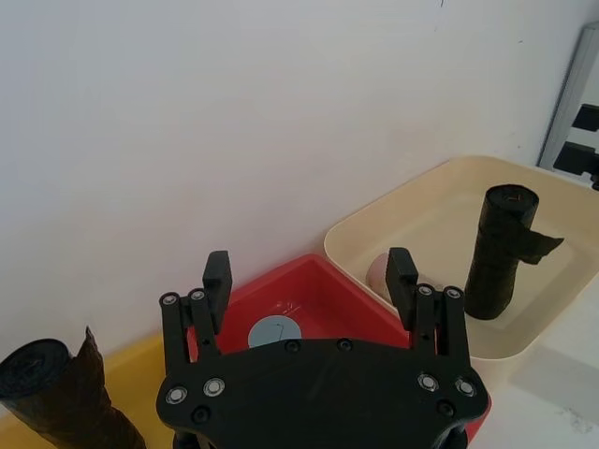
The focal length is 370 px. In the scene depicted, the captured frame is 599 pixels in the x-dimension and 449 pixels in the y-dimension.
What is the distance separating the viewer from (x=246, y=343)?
1.358ft

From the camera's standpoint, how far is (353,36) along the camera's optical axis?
14.97 inches

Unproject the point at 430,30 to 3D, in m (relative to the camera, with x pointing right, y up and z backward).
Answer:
(0.158, 0.236, -0.440)

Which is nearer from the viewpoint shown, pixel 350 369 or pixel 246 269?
pixel 350 369

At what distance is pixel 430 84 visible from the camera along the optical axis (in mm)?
488

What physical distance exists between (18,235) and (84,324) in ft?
0.322

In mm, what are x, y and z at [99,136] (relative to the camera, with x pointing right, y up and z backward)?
(-146, 66, -269)

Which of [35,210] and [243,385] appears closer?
[243,385]

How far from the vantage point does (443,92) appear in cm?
51.0

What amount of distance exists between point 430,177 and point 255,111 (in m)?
0.349

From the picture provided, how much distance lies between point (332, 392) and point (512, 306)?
0.450 meters

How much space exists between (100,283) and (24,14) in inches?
7.79

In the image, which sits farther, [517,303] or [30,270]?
[517,303]

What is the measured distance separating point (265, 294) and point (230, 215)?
0.353 feet

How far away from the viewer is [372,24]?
0.388 meters

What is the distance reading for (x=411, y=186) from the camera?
575 millimetres

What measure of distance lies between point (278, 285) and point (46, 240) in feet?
0.794

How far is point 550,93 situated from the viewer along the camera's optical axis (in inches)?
27.22

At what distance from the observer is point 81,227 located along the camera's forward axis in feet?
0.929

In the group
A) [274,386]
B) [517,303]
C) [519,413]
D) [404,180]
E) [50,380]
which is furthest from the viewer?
[404,180]

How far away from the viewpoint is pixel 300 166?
16.47 inches

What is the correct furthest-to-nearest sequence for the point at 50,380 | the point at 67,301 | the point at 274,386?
the point at 67,301, the point at 50,380, the point at 274,386

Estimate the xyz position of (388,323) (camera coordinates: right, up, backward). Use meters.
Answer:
(0.089, -0.095, -0.361)
